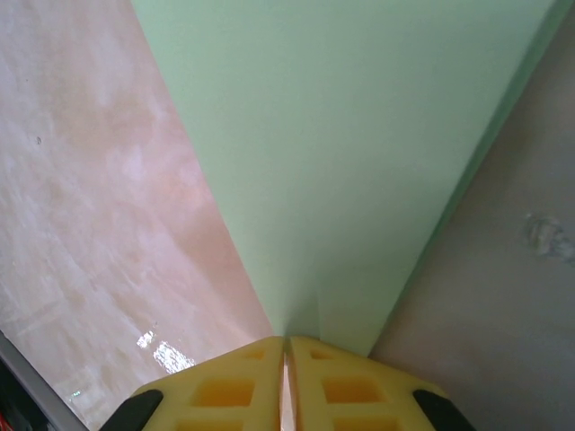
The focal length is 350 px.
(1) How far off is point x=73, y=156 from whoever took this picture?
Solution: 13.3 cm
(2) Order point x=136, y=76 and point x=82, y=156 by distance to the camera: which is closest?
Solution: Point x=136, y=76
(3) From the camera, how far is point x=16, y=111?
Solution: 15.1 cm
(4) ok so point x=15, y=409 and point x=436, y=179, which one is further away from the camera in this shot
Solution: Point x=15, y=409
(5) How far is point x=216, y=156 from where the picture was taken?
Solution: 9.0 cm
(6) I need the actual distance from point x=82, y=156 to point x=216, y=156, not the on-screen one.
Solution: 7.0 cm
